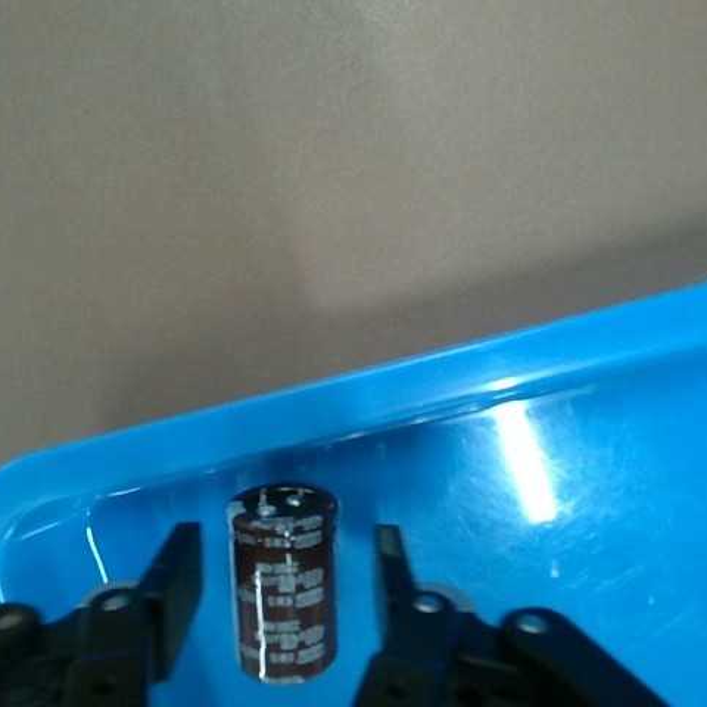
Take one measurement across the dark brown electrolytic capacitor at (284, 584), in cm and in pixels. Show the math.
Actual size ≈ 2.5 cm
Edge pixels: (234, 584), (333, 584)
Size in the image = 333 - 234 = 99 px
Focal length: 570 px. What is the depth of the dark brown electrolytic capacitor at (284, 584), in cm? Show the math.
Distance from the camera = focal length × actual size / size in the image = 570 × 2.5 / 99 = 14.4 cm
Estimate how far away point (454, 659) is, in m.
0.103
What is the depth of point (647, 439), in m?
0.154
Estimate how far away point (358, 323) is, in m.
0.162
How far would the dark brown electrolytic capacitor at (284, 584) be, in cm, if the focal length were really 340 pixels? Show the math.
Distance from the camera = focal length × actual size / size in the image = 340 × 2.5 / 99 = 8.6 cm
